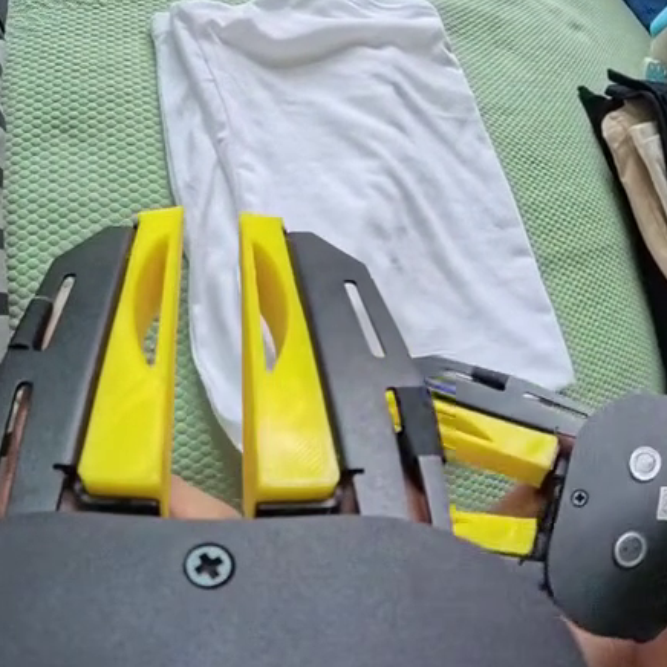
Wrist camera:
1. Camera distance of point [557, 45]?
I'd estimate 0.580 m.
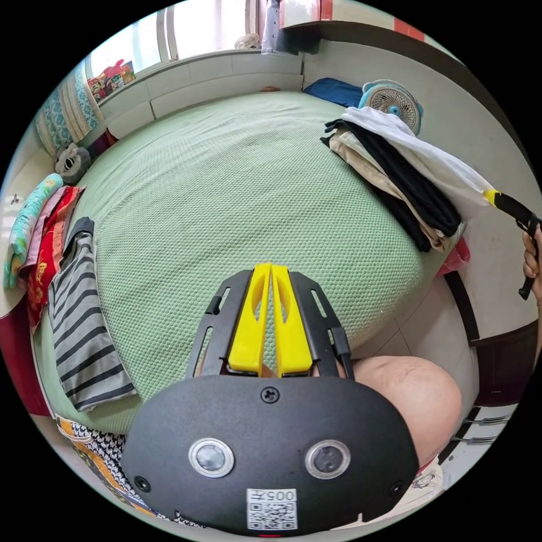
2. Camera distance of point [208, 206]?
I'd estimate 0.304 m.
